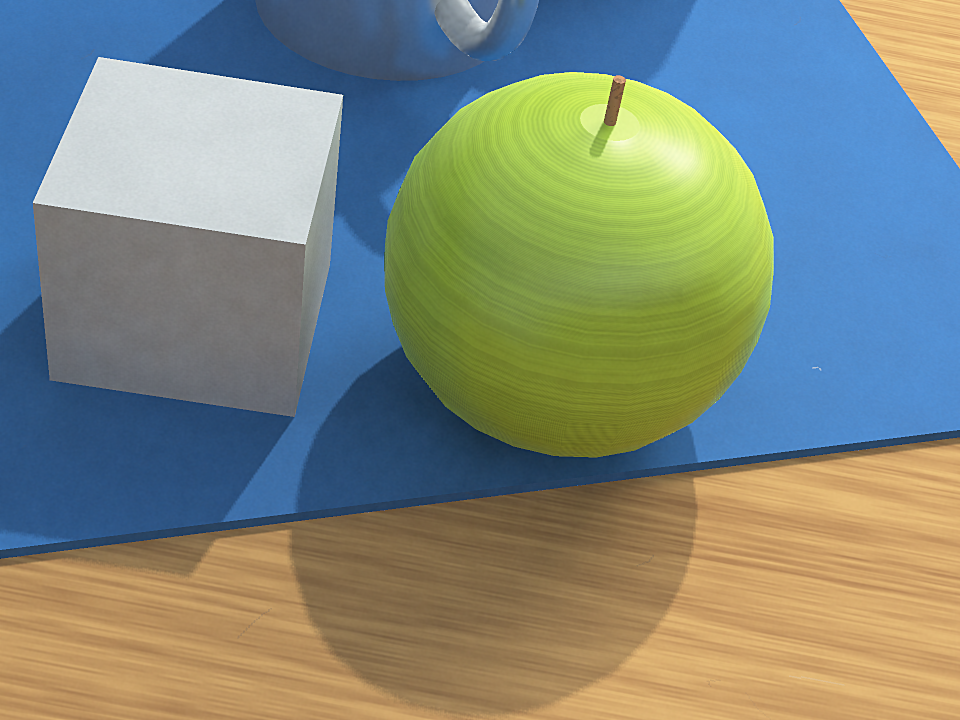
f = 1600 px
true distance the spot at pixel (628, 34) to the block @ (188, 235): 20.0 cm
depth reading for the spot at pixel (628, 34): 47.2 cm
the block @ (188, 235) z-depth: 31.5 cm
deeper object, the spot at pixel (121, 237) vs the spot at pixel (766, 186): The spot at pixel (766, 186)
